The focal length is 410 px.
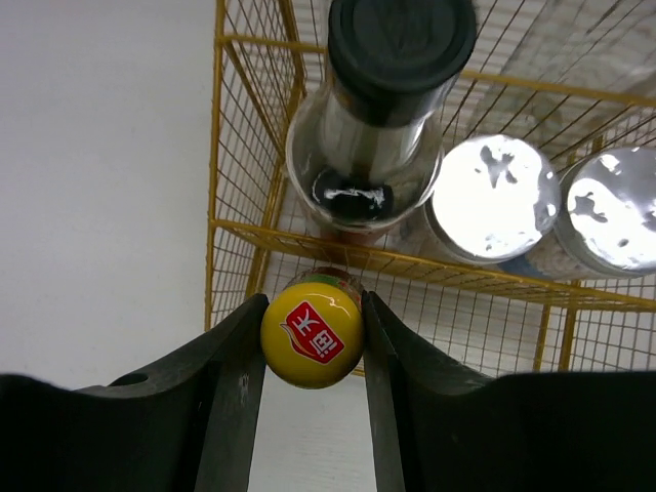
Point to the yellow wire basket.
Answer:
(309, 243)

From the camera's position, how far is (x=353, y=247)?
0.213 meters

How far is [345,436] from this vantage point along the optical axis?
351 millimetres

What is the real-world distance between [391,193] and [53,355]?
374mm

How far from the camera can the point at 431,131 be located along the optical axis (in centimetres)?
15.6

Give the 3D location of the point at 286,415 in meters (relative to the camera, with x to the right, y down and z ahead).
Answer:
(-0.038, 0.147, 0.355)

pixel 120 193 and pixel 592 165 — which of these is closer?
pixel 592 165

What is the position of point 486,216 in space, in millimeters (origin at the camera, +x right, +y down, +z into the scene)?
(68, -14, 176)

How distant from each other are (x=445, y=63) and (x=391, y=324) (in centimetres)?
6.4

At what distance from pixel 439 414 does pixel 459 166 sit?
151 mm

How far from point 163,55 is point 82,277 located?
0.227m

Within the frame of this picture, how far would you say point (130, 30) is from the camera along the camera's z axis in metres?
0.397

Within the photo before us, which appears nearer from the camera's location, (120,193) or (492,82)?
(492,82)

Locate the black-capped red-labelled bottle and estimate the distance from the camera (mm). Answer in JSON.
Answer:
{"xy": [395, 92], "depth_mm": 84}

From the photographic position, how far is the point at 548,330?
13.61 inches

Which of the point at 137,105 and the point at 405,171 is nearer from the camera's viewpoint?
the point at 405,171

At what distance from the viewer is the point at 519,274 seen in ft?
0.709

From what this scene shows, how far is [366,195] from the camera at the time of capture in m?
0.158

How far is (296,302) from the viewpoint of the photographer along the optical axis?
126 millimetres
